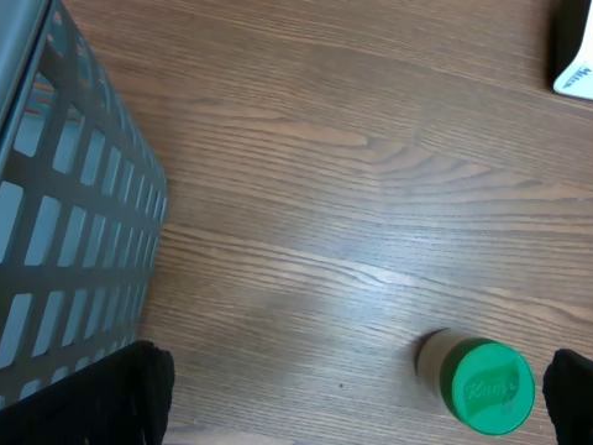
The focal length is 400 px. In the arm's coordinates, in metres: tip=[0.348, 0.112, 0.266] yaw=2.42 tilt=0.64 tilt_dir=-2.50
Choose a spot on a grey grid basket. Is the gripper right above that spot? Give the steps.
Grey grid basket: at (62, 197)
Going straight down, the gripper lands at: (307, 310)
Error right in the image: about -0.104 m
Error up in the image: about 0.052 m
Image right, in the arm's axes = (cos(yaw), sin(yaw)) = (cos(2.42), sin(2.42)) = (-0.751, 0.661)
Image up, in the arm's axes = (-sin(yaw), cos(yaw)) = (-0.661, -0.751)
Move = error right * image right + error up * image up = -0.104 * (-0.751, 0.661) + 0.052 * (-0.661, -0.751) = (0.044, -0.108) m
New position = tip + move = (0.348, 0.112) + (0.044, -0.108) = (0.392, 0.004) m
Length of the move = sqrt(0.044^2 + (-0.108)^2) = 0.117 m
Lined up (within 0.02 m)? 0.117 >= 0.02, so no
